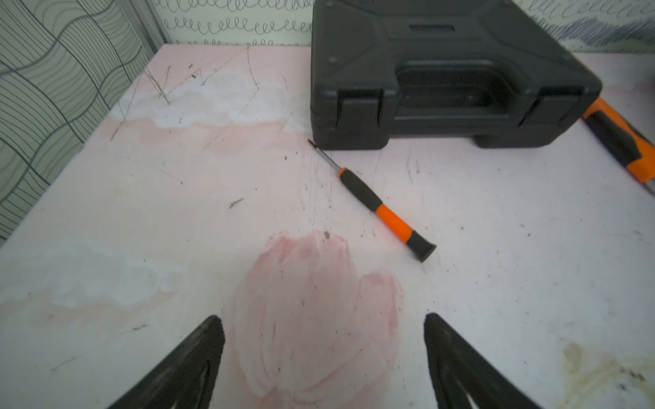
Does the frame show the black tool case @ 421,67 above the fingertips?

yes

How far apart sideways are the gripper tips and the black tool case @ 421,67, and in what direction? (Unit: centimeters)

8.4 right

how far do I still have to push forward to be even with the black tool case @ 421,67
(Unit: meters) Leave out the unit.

0.158

